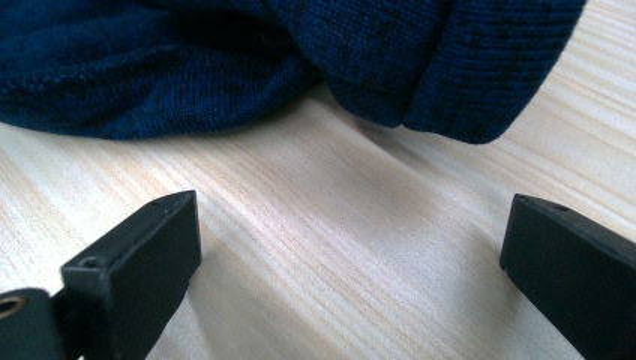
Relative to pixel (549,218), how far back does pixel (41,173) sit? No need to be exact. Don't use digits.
Two inches

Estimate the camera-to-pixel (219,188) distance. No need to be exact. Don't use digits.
Five inches

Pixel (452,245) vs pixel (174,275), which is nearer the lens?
Pixel (174,275)

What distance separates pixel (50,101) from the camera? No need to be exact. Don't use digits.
Four inches

